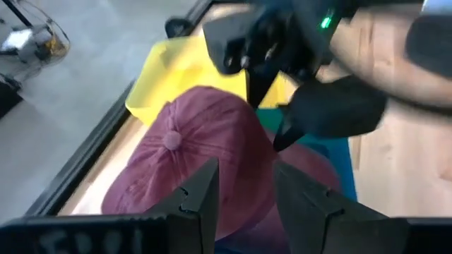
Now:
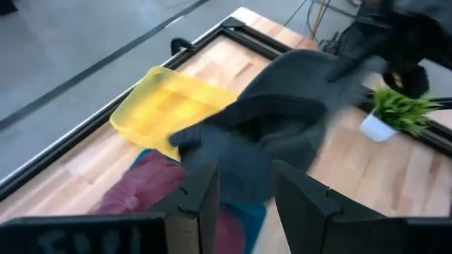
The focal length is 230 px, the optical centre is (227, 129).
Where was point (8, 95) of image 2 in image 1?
[37, 174]
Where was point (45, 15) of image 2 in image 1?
[49, 93]
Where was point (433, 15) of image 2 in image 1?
out of view
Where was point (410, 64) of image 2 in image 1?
moved
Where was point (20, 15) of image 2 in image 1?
[28, 102]
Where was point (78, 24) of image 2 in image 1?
[78, 88]
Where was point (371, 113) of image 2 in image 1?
out of view
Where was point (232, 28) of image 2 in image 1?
out of view
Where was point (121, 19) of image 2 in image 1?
[114, 69]
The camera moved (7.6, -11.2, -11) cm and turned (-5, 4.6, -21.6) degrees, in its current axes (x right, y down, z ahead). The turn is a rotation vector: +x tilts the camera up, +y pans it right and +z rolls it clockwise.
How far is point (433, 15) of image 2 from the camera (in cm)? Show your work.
Same point in image 1: out of view, so can't triangulate
Depth by eye ≈ 23.4 cm
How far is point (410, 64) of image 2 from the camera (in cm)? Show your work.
Same point in image 1: it moved, so can't triangulate
Depth by eye ≈ 26.8 cm
